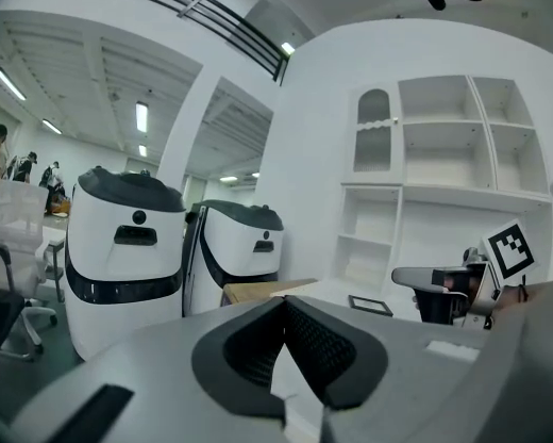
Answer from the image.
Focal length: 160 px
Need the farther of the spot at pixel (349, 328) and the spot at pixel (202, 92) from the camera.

The spot at pixel (202, 92).

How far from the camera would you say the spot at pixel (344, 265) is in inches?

Approximately 34.4 inches.

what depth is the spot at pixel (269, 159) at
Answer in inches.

Approximately 66.9 inches.

